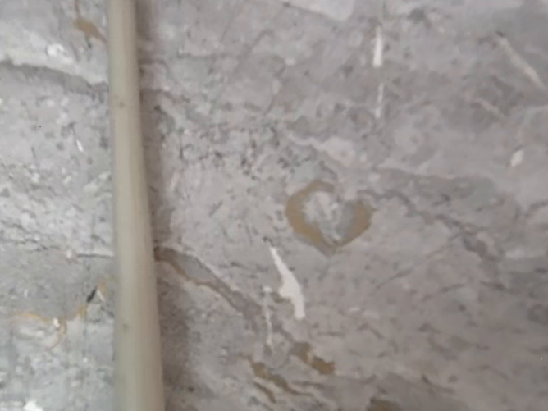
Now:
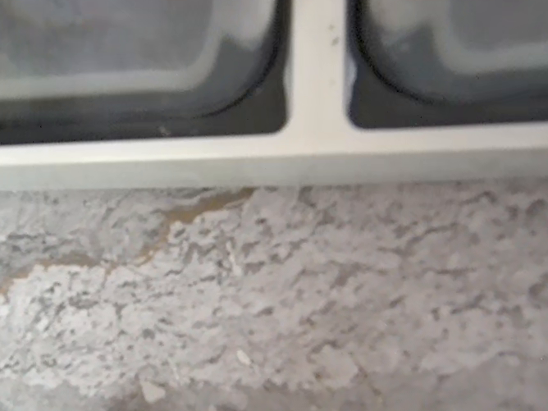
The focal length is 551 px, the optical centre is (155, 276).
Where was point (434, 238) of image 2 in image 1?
out of view
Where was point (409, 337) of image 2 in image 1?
out of view
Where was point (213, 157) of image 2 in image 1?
out of view
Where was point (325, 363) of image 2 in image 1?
out of view
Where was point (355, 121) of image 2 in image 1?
out of view
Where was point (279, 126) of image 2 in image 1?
out of view
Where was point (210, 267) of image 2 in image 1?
out of view
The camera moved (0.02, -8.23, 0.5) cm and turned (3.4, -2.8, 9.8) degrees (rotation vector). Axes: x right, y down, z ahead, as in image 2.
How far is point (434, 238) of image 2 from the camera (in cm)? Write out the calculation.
Same point in image 1: out of view, so can't triangulate
Depth ~ 9.2 cm
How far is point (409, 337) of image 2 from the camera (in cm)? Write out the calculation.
Same point in image 1: out of view, so can't triangulate
Depth ~ 9.3 cm
